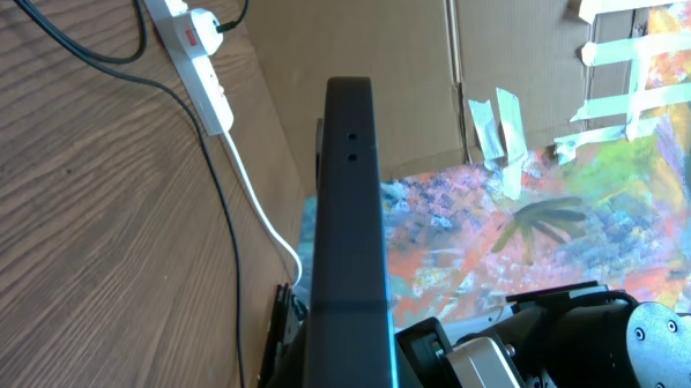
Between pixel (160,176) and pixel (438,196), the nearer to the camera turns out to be pixel (160,176).
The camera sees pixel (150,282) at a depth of 13.2 in.
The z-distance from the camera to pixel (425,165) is 39.8 in.
